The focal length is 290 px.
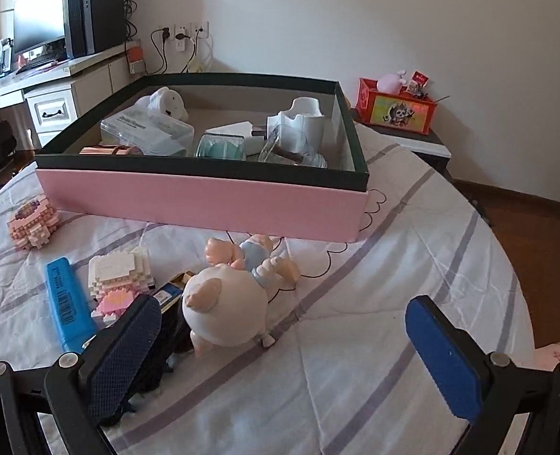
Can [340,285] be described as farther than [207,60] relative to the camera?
No

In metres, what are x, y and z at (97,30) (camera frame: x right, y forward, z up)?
(-0.772, 0.842, 0.818)

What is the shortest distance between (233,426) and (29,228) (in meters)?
0.211

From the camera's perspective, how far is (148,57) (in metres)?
1.176

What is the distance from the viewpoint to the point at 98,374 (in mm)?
61

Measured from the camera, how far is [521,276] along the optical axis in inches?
44.01

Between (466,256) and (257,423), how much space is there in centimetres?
19.8

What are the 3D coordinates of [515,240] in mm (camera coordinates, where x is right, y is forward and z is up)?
(1388, 1317, -94)

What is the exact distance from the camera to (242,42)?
1152 mm

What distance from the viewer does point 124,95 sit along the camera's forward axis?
318mm

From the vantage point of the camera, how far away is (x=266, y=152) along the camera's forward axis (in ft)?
0.810

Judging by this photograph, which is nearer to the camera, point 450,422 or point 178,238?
point 450,422

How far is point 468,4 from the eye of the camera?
885 mm

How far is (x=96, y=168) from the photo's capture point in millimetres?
190

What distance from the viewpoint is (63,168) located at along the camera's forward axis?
0.192 m

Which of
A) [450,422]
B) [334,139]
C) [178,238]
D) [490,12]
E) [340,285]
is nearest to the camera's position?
[450,422]

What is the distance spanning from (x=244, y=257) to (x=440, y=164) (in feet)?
3.971

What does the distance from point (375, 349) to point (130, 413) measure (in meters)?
0.138

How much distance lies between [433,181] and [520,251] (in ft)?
5.086

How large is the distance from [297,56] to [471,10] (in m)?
0.949

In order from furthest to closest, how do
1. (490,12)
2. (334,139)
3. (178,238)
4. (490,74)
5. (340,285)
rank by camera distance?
(490,74) > (490,12) > (334,139) > (178,238) > (340,285)

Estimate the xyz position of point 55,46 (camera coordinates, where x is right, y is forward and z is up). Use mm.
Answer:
(-1225, 1003, 961)

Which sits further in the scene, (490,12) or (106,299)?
(490,12)
